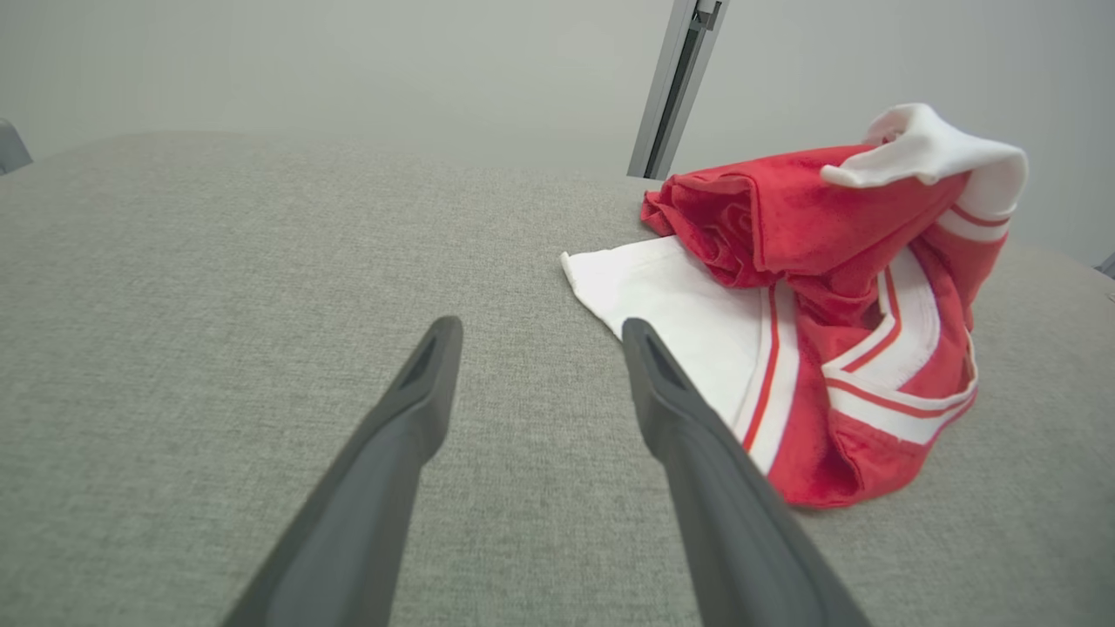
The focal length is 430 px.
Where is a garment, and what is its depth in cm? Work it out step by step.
Pixel: (846, 236)
Edge pixels: (736, 164), (975, 394)
Size in pixels = sqrt((975 - 736)^2 + (394 - 164)^2) = 332 px
Real size ≈ 14.5 cm
Distance from the camera = focal length * real size / size in pixels = 430 * 14.5 / 332 = 18.8 cm
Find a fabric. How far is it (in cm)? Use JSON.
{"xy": [233, 271], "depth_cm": 20.7}
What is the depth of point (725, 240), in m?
0.251
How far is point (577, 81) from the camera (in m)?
0.602
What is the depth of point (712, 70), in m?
0.607
